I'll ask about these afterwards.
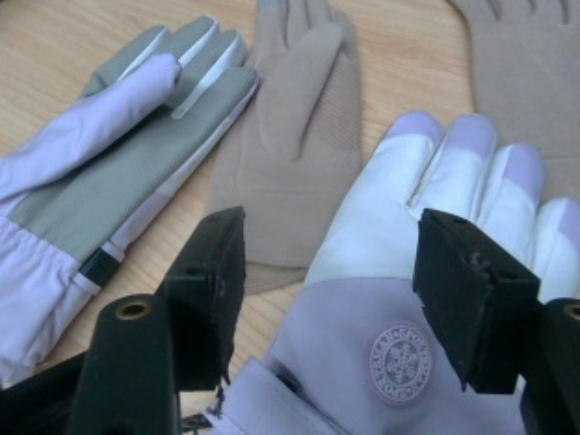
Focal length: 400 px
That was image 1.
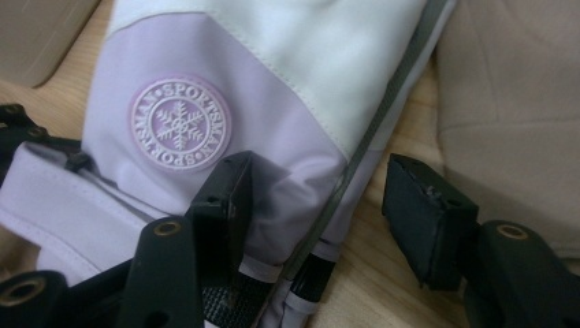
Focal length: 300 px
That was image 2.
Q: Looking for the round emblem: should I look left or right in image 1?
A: Right.
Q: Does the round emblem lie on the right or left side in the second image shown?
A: Left.
